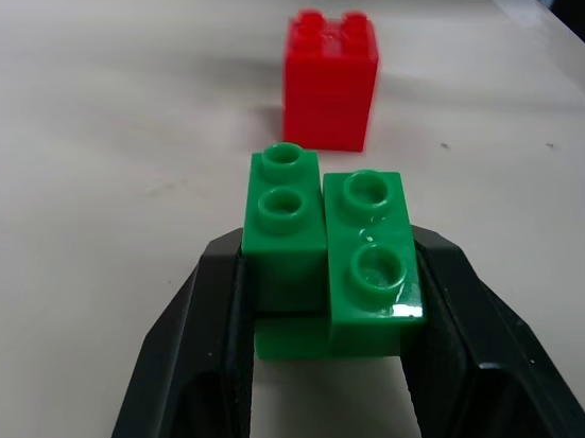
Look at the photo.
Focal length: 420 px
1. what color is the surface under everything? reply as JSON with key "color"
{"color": "white"}
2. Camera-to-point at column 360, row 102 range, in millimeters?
150 mm
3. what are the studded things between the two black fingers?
They look like green plastic toy building bricks.
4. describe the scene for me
Two black gripper fingers are around some green toy bricks at the bottom center of the view. Behind them, a red studded block sits on a pale surface, slightly out of focus.
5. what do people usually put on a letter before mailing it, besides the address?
A postage stamp
